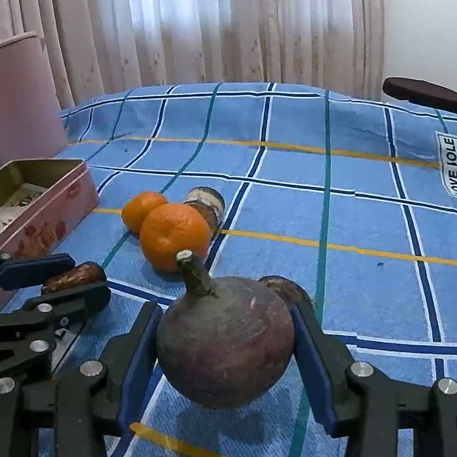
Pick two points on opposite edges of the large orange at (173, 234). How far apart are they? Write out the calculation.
Physical span ≈ 4.6 cm
Endpoints: (142, 250), (204, 219)
Span in pixels = sqrt((204 - 142)^2 + (250 - 219)^2) = 69 px
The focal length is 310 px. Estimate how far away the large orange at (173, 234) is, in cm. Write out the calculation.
Distance from the camera = focal length * physical span / span in pixels = 310 * 4.6 / 69 = 20.7 cm
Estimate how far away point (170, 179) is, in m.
0.316
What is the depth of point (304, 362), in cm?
8.9
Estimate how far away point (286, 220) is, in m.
0.243
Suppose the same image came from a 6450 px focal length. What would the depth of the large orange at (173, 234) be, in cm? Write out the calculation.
Distance from the camera = focal length * physical span / span in pixels = 6450 * 4.6 / 69 = 430.0 cm
